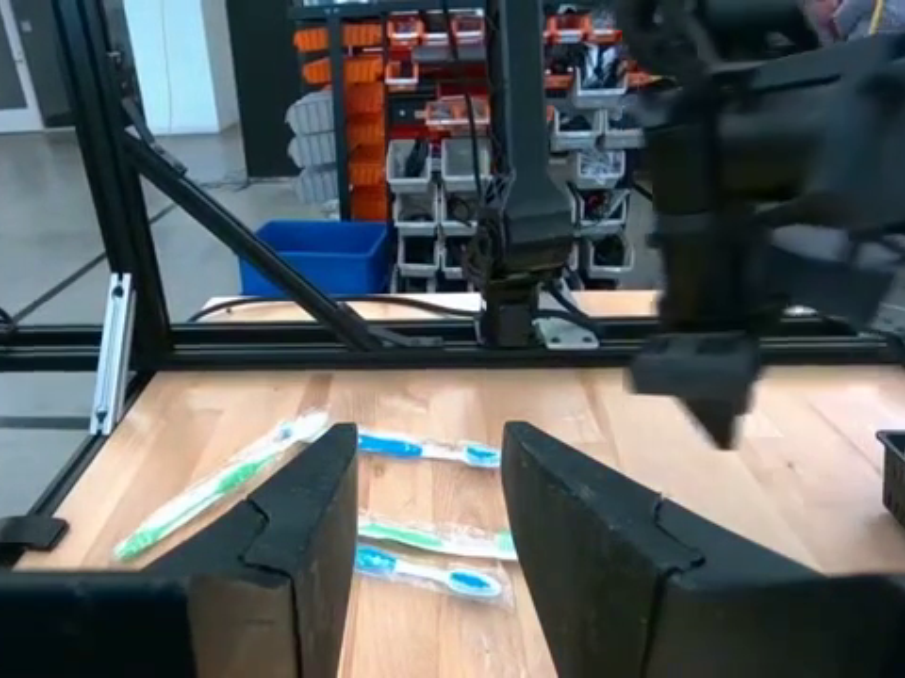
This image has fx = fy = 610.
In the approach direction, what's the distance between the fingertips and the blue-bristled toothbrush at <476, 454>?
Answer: 0.316 metres.
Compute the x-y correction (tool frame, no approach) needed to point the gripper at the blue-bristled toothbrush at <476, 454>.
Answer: 0.072 metres to the right, then 0.193 metres down.
